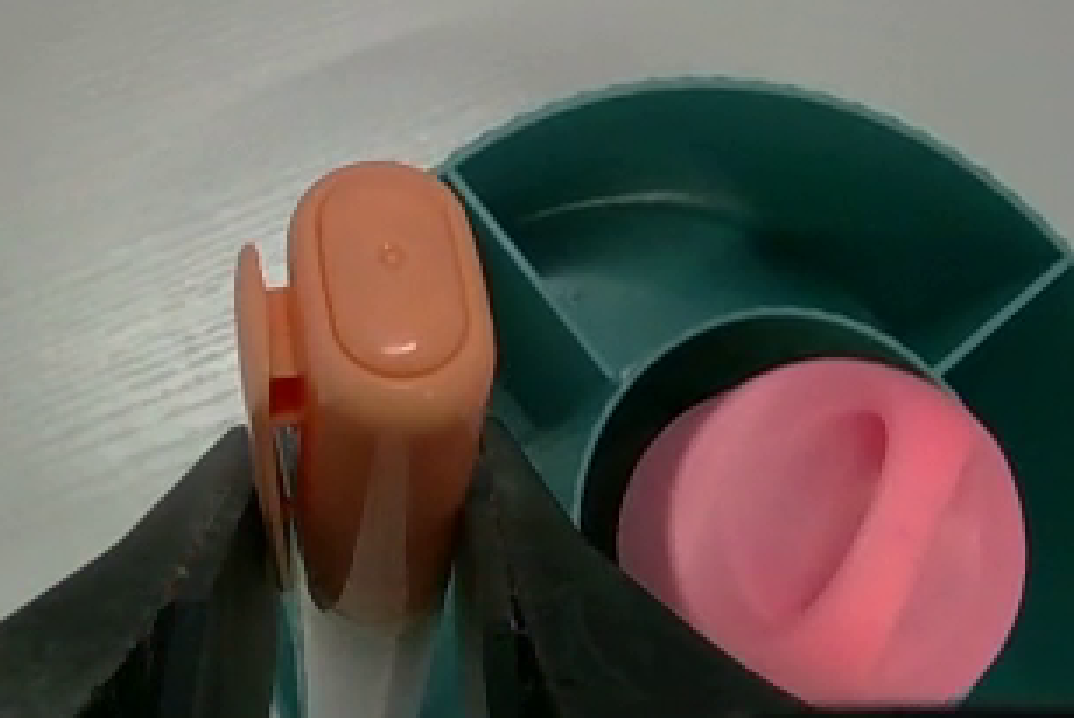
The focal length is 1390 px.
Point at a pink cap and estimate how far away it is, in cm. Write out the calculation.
Pixel: (823, 520)
Edges: (692, 410), (998, 648)
Size in pixels = √((998 − 692)² + (648 − 410)²) = 388 px
Real size ≈ 4.3 cm
Depth = focal length × real size ÷ size in pixels = 1390 × 4.3 ÷ 388 = 15.4 cm
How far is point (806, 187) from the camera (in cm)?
26.1
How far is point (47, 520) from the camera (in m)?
0.294
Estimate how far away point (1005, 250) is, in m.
0.238
